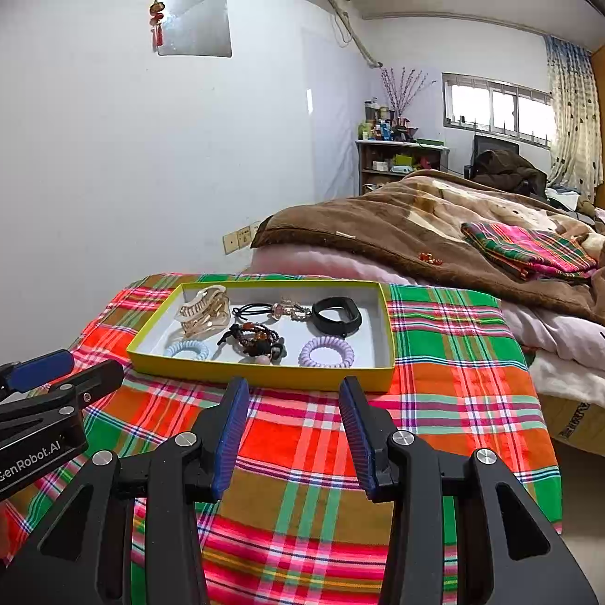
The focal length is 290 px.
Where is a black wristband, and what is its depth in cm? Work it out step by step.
Pixel: (328, 326)
Edge pixels: (312, 317), (361, 317)
Span in the image = 361 - 312 = 49 px
True span ≈ 5.5 cm
Distance = focal length * true span / span in the image = 290 * 5.5 / 49 = 32.6 cm
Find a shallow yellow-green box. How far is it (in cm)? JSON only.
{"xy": [372, 343], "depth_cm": 30.1}
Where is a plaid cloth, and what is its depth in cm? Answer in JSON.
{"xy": [294, 532], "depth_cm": 15.2}
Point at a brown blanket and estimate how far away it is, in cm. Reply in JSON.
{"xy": [416, 215], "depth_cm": 68.2}
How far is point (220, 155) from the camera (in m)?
1.090
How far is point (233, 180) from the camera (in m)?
1.196
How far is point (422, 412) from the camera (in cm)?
22.0
